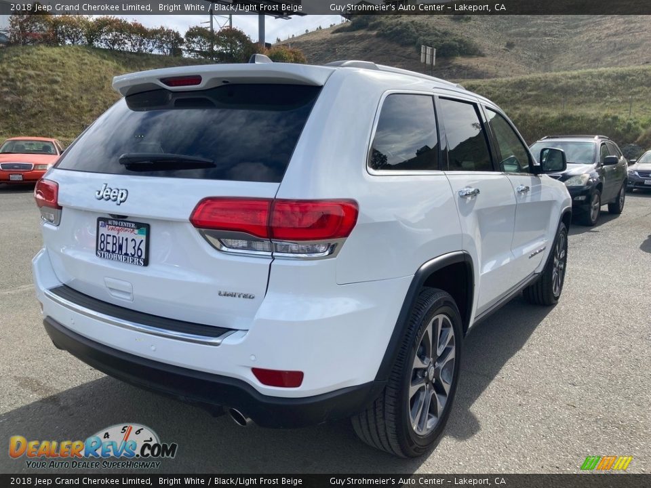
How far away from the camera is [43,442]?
2.90 metres

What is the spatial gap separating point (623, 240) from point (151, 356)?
8.85 meters

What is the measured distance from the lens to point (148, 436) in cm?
300

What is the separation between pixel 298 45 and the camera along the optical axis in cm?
7938

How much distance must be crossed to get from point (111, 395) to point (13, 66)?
35.8 metres

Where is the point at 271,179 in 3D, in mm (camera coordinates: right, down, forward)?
(-219, -263, 2201)

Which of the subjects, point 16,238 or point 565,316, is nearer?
point 565,316

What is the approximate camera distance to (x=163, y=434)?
3.02 meters

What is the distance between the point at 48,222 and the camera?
2988 mm

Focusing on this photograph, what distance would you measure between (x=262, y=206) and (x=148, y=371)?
2.99 ft

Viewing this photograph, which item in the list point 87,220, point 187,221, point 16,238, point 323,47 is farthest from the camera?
point 323,47

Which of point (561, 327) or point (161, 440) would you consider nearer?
point (161, 440)

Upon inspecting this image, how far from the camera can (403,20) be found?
72.2 metres

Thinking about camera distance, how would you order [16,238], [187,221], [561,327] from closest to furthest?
[187,221]
[561,327]
[16,238]

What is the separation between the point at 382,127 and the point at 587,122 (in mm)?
33652

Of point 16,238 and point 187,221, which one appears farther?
point 16,238

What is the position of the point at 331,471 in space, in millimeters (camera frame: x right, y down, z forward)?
(29, 1143, 2721)

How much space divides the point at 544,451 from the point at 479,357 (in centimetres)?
126

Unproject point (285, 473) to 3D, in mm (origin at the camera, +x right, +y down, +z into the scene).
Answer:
(-198, 1145, 2701)

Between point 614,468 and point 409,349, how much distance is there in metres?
1.30

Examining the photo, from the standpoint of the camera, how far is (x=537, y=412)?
3.32 metres

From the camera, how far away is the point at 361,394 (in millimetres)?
2348

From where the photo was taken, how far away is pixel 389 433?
2.59m
